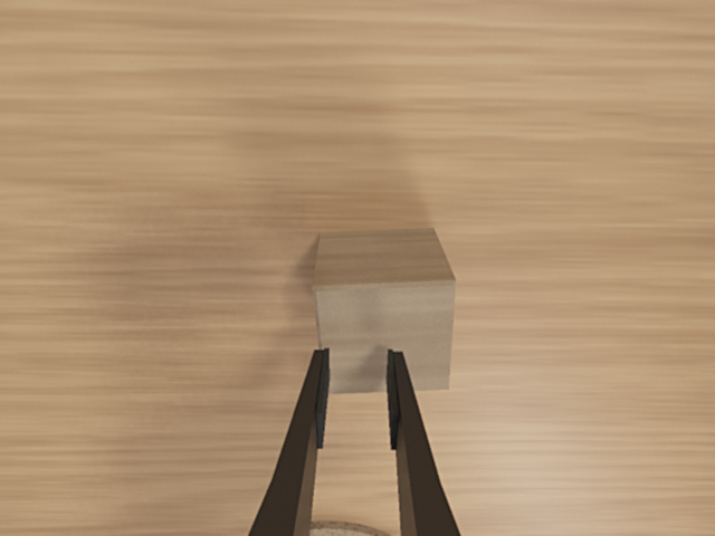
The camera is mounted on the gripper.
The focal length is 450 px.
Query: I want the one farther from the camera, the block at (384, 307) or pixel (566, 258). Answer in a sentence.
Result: Pixel (566, 258) sits farther back.
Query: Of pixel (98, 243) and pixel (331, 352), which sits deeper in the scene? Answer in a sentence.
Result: Pixel (98, 243) is deeper.
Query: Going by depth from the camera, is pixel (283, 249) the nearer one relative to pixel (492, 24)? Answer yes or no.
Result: No
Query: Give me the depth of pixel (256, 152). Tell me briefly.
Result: Around 0.133m.
